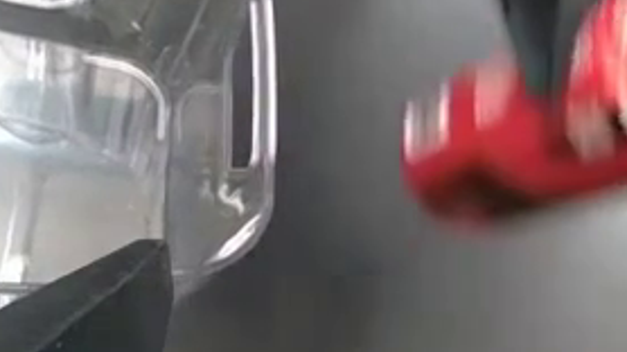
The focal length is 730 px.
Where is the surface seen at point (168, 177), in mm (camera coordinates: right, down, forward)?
(-64, 0, 330)

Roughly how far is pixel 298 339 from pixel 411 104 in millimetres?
157

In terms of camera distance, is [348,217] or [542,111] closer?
[542,111]

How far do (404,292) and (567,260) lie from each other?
10.8 centimetres

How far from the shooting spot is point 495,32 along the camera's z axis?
0.47m

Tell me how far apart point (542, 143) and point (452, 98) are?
4.9 cm

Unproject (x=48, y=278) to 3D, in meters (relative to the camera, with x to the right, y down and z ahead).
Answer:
(-0.101, 0.039, 0.288)

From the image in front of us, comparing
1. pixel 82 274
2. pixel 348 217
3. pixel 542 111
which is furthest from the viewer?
pixel 348 217

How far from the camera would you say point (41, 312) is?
80 mm

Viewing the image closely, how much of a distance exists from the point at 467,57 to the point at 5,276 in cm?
29.2

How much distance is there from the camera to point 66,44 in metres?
0.34

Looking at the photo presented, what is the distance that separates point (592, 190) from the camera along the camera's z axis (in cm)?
23.9

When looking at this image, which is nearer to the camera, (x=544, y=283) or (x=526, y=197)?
(x=526, y=197)

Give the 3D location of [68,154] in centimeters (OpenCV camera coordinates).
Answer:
(-10.4, -0.9, 31.7)

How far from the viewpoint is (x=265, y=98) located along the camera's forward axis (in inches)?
9.65

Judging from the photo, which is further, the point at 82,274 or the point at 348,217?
the point at 348,217

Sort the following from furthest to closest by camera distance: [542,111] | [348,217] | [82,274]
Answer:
[348,217] → [542,111] → [82,274]

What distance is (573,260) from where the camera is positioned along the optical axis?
0.40 meters

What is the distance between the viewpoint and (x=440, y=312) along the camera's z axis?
34.7 centimetres

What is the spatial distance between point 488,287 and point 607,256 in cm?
9.0

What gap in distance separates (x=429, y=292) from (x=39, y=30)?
0.22 metres

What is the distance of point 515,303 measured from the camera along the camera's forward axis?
36.6cm

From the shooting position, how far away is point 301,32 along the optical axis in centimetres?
40.6
